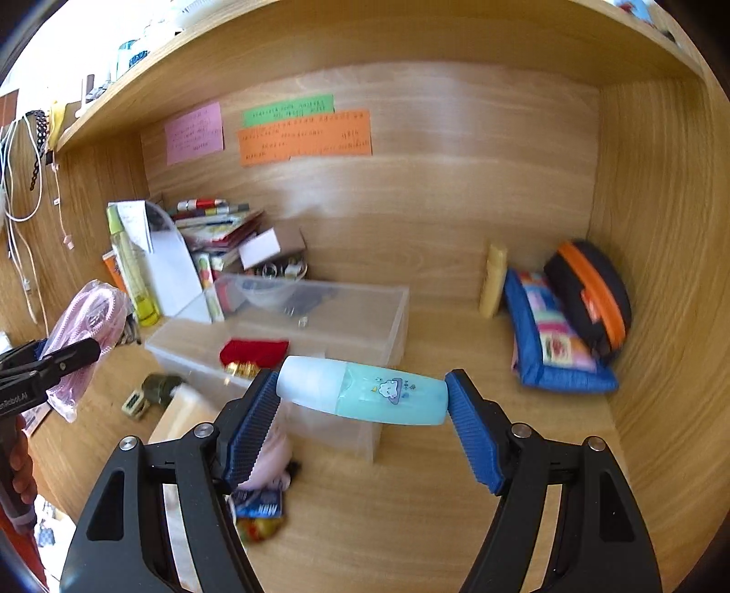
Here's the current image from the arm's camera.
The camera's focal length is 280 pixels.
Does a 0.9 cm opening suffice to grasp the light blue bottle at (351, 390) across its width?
no

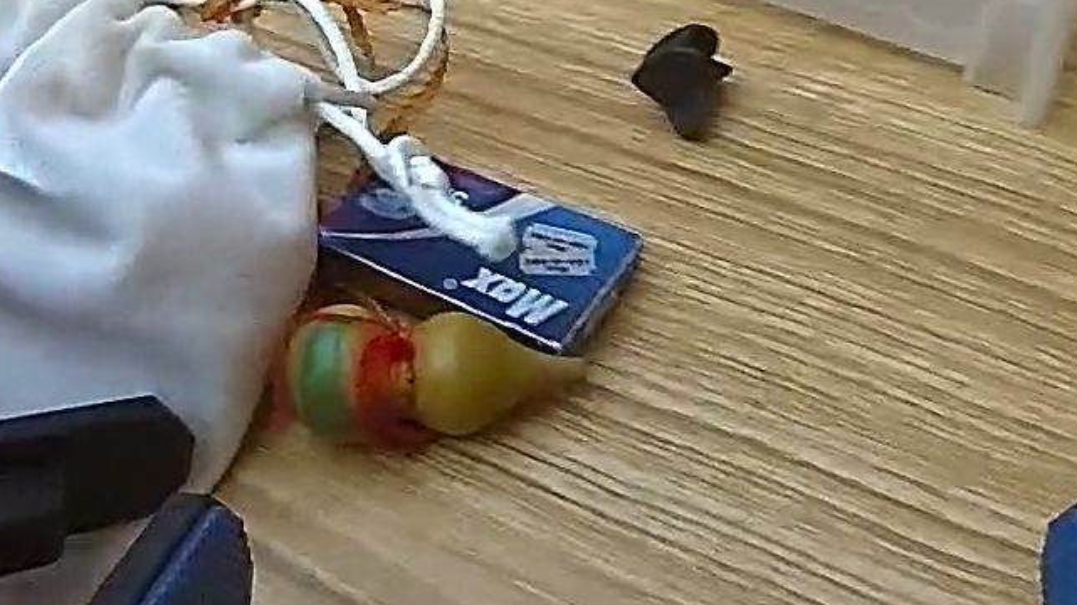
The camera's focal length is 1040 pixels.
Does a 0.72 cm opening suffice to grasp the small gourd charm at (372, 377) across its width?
no

